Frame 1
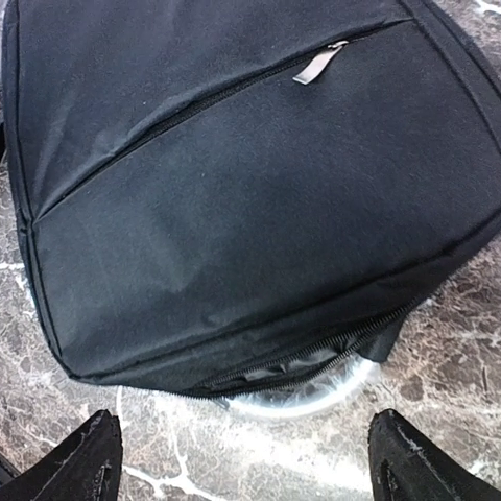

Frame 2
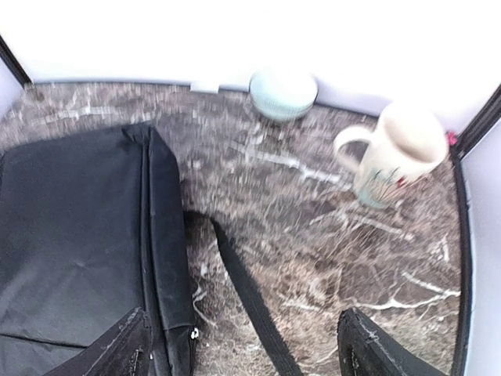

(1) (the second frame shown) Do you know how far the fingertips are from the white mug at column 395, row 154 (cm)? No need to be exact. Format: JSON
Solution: {"estimate_cm": 25}
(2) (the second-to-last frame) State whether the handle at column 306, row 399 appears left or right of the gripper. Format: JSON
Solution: {"estimate": "right"}
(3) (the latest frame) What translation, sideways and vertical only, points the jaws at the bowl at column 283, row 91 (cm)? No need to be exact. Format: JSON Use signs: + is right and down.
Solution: {"right_cm": 7, "down_cm": -5}
